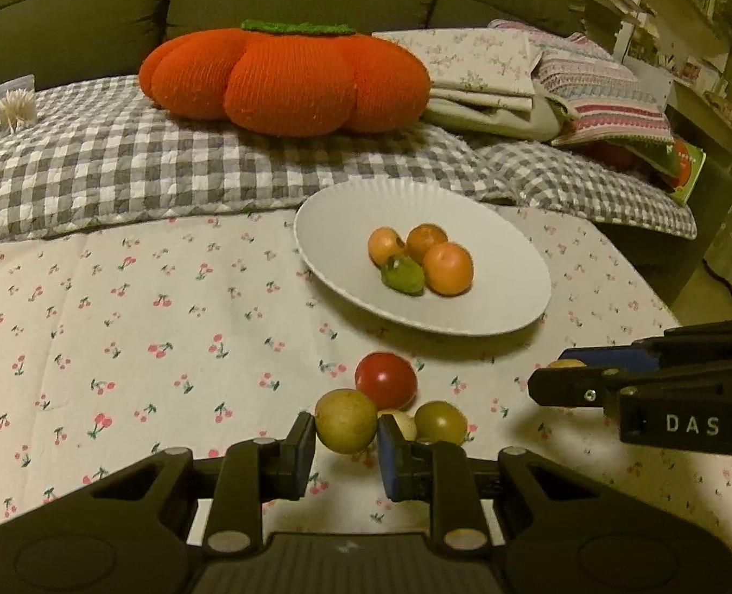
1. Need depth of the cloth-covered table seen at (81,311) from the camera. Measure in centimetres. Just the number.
24.7
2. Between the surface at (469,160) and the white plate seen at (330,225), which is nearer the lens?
white plate seen at (330,225)
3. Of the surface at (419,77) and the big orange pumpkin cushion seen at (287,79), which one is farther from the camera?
surface at (419,77)
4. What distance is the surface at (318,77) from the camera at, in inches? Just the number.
13.6
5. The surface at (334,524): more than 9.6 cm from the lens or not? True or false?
true
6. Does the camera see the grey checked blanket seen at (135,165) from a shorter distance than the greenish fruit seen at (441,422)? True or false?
false
